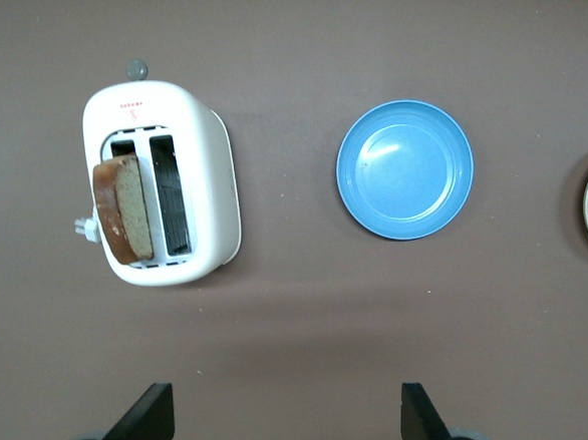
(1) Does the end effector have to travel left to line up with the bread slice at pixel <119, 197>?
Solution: Yes.
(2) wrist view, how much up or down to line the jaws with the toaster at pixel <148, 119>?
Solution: Up by 172 mm.
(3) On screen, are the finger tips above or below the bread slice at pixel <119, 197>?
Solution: Below.
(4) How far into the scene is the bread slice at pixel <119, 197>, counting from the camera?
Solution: ~356 mm.
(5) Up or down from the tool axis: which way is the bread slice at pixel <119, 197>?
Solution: Up.
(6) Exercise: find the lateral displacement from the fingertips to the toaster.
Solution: Left by 164 mm.
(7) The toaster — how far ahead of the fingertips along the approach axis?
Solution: ~258 mm.
